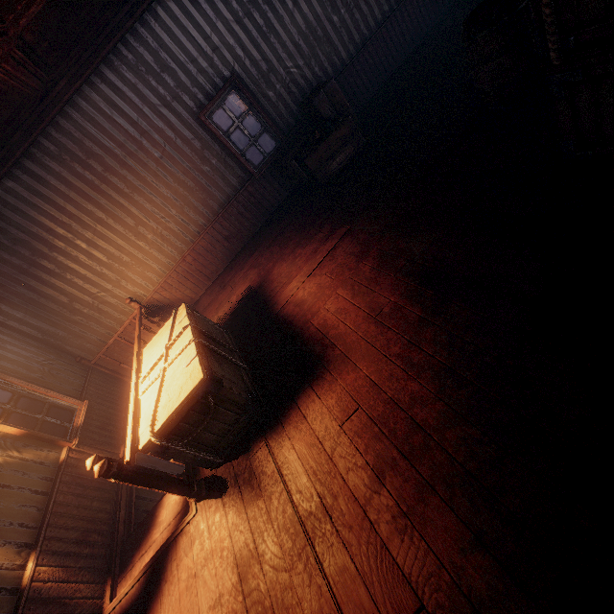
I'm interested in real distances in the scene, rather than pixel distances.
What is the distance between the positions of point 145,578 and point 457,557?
132 inches

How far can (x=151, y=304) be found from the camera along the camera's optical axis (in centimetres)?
671

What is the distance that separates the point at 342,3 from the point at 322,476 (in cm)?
835

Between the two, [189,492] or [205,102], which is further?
[205,102]

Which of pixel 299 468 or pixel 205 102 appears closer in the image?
pixel 299 468

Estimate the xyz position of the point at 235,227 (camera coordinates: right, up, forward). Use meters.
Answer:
(-1.60, 1.77, 6.87)

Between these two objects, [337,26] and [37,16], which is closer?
[37,16]

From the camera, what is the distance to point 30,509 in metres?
3.70

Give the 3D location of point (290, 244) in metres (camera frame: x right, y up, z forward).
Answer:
(-0.30, 1.14, 5.55)

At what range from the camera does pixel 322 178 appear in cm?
588

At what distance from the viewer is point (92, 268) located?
19.8ft

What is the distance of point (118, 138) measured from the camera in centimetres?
547

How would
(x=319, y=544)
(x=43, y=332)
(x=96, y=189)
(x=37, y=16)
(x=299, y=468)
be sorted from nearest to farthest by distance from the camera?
(x=319, y=544)
(x=299, y=468)
(x=37, y=16)
(x=96, y=189)
(x=43, y=332)

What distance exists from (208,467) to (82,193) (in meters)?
5.28

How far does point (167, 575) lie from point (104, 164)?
20.4 feet

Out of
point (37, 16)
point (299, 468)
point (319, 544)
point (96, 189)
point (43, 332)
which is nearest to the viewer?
point (319, 544)

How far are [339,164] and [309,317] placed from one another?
3.42 m

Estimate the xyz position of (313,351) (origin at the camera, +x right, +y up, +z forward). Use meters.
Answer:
(0.07, -0.52, 3.55)

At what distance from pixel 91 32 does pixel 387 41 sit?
571 centimetres

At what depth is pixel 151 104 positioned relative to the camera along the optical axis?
548 cm

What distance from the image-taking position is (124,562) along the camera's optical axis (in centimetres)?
376

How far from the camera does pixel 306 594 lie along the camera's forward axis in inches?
85.4

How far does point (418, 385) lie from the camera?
8.21ft
